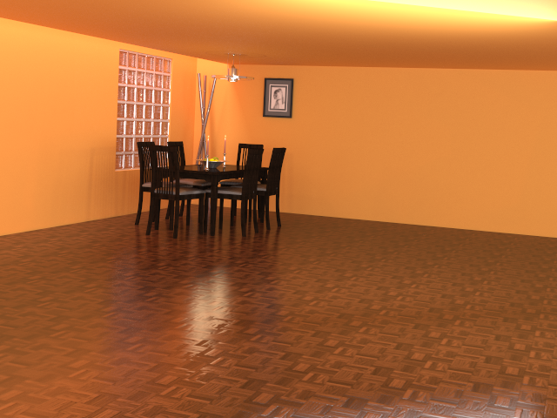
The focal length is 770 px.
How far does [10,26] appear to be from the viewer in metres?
6.30

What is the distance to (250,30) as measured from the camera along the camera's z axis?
5.66 m

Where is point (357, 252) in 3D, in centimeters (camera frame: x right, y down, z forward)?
(66, 36, 647)

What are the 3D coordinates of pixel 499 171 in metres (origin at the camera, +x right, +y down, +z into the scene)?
(2.34, -0.40, 8.11)

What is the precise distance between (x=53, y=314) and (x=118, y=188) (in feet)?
13.4

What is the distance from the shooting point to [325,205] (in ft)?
29.1

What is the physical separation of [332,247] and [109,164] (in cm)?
258

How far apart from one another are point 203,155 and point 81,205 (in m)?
2.27

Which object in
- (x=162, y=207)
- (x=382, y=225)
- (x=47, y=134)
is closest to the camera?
(x=47, y=134)

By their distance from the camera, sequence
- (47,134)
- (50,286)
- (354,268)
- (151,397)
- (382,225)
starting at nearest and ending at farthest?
(151,397), (50,286), (354,268), (47,134), (382,225)

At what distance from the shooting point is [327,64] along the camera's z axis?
839cm

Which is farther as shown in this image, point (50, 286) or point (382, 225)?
point (382, 225)

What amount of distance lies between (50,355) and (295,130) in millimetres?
5888

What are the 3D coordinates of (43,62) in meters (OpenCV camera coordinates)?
(-2.06, -1.28, 6.72)

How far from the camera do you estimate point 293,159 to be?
8.96m

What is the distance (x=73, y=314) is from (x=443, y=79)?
5.42 metres

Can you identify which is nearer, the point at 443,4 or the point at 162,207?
the point at 443,4

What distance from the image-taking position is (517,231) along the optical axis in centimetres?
810

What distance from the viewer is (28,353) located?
3.38 m

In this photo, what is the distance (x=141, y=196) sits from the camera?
7.41 meters

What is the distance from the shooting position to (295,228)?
7730 millimetres

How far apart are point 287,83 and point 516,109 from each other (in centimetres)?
258

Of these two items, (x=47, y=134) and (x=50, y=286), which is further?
(x=47, y=134)
